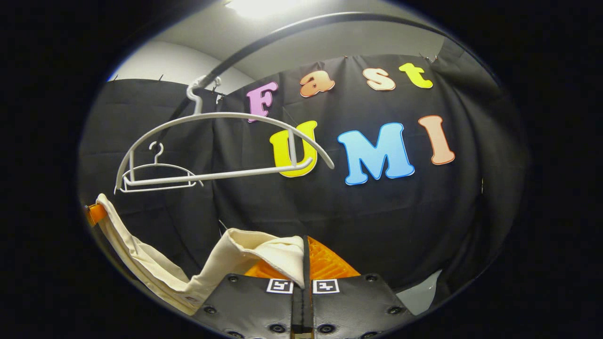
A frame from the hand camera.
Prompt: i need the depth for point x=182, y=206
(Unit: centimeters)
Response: Point x=182, y=206 has a depth from the camera of 67.2 cm.

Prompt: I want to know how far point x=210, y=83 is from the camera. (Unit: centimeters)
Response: The distance from the camera to point x=210, y=83 is 16.6 cm.

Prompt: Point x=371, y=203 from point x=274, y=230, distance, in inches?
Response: As the crow flies, point x=371, y=203 to point x=274, y=230 is 20.1 in.

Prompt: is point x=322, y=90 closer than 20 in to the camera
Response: no

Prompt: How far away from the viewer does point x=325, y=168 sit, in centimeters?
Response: The depth of point x=325, y=168 is 69.2 cm.

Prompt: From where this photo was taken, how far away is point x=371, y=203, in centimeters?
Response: In this image, the depth of point x=371, y=203 is roughly 60.8 cm.

